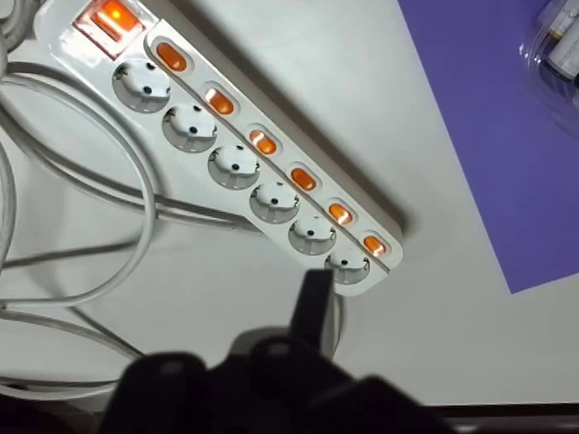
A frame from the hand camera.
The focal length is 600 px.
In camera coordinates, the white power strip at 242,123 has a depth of 45.2 cm.
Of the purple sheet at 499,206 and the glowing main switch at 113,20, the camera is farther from the purple sheet.
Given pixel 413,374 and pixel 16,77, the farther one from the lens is pixel 413,374.
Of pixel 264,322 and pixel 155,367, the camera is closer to pixel 155,367.
